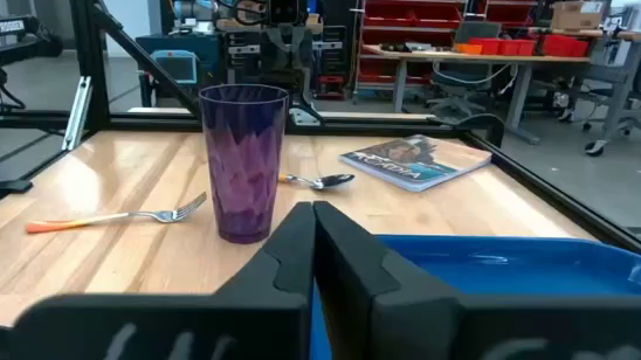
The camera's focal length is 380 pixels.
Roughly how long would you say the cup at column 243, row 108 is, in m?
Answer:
0.166 m.
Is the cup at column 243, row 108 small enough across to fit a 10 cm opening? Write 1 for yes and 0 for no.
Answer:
1
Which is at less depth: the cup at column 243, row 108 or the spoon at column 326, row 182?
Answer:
The cup.
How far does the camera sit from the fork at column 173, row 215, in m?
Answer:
0.448 m.
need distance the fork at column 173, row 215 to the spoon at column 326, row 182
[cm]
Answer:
20.8 cm.
